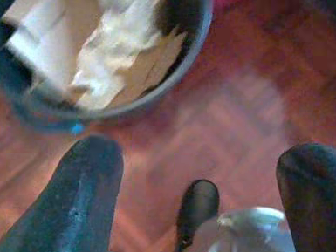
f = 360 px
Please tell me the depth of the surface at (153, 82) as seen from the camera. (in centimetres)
52.6 centimetres

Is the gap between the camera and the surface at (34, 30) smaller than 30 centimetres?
no

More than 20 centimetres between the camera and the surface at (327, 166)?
no

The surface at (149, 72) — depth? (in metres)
0.565 metres

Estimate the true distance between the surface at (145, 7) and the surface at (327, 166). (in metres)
0.527 metres

